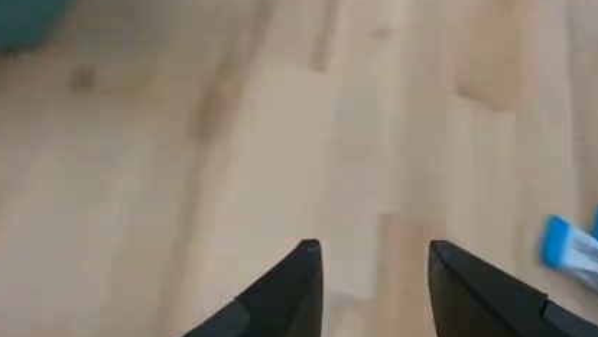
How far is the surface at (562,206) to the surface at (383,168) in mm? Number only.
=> 123
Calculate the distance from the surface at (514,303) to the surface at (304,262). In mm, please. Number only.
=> 39
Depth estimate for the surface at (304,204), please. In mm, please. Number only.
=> 254
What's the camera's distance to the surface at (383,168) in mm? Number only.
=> 271
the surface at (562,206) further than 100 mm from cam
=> Yes.
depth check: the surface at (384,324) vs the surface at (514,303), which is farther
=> surface at (384,324)
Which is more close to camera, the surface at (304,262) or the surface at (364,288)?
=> surface at (304,262)
